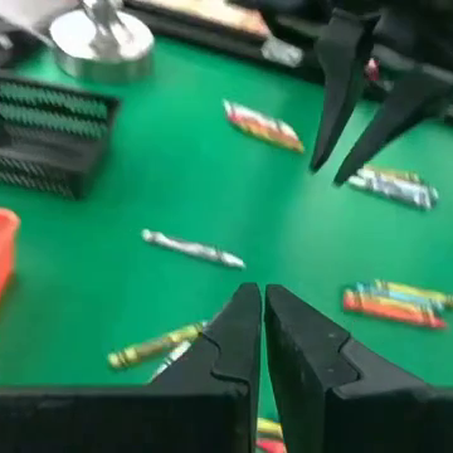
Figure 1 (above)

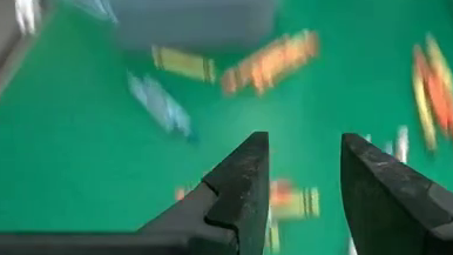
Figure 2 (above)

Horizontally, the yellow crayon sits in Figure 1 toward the left.
